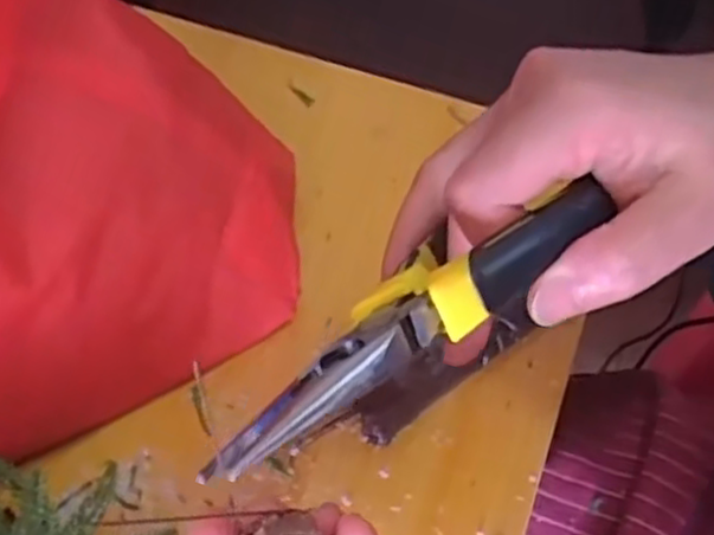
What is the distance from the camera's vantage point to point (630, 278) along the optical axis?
21.7 cm

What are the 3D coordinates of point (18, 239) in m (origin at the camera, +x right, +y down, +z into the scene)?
(-0.113, -0.009, 0.303)

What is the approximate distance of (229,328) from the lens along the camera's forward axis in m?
0.39

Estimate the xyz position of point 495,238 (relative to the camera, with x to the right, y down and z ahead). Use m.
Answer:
(0.036, -0.007, 0.223)

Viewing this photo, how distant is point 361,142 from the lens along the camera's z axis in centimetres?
47.0

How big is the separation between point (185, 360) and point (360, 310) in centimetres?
18.3

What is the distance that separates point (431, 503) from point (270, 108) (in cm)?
23.5

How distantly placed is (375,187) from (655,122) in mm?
237

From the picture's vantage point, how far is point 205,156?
367 mm

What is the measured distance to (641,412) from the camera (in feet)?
1.40

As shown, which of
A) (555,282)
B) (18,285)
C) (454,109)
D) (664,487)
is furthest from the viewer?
(454,109)

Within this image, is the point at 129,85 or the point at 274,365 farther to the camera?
the point at 274,365

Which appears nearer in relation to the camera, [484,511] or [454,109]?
[484,511]

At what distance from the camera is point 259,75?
19.39 inches

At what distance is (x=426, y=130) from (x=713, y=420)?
211 millimetres

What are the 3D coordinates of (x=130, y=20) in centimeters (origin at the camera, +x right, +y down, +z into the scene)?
(-9.3, -10.2, 37.9)

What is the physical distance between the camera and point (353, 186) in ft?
1.49

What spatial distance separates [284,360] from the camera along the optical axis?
1.316ft

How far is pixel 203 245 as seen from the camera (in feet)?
1.19

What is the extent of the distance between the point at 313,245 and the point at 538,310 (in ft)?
0.74

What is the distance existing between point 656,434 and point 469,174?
0.778 ft

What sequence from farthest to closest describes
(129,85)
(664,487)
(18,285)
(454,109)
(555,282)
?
1. (454,109)
2. (664,487)
3. (129,85)
4. (18,285)
5. (555,282)

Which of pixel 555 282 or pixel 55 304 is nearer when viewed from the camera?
pixel 555 282
